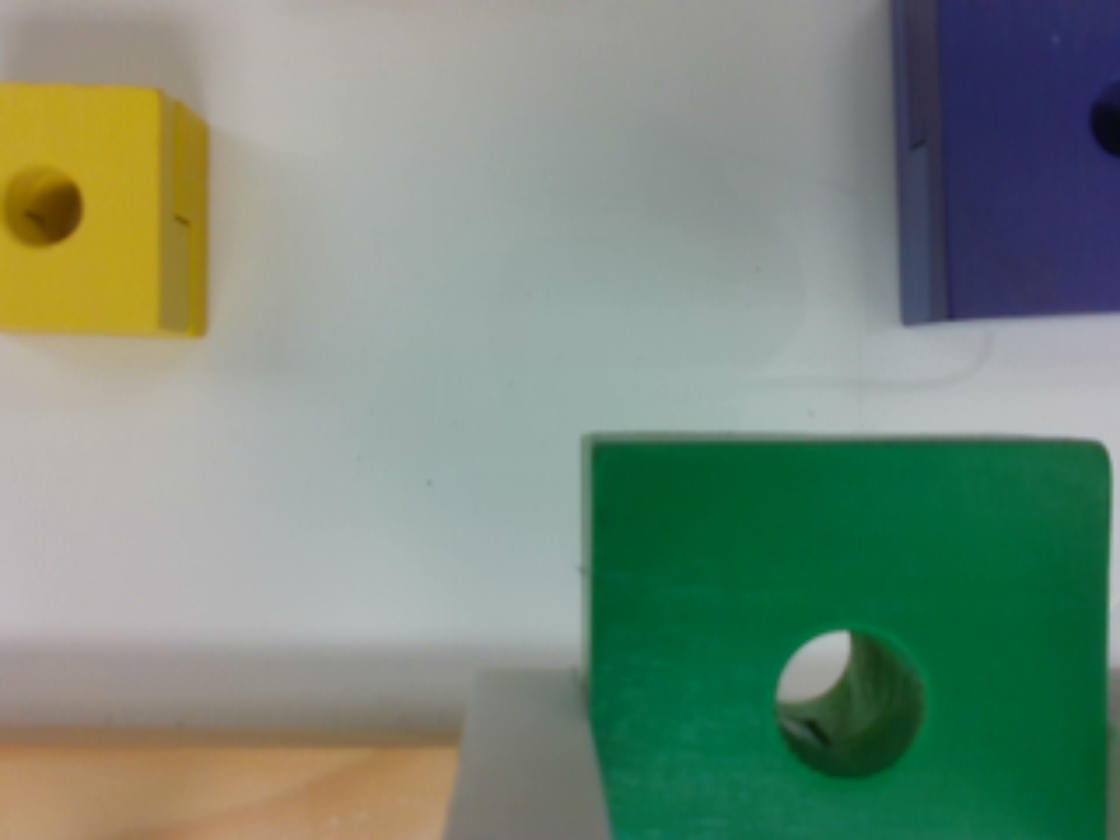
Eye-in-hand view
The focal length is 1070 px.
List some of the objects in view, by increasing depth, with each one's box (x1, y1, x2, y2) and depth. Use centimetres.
- purple block: [896, 0, 1120, 322], 21.7 cm
- yellow block: [0, 84, 210, 336], 21.7 cm

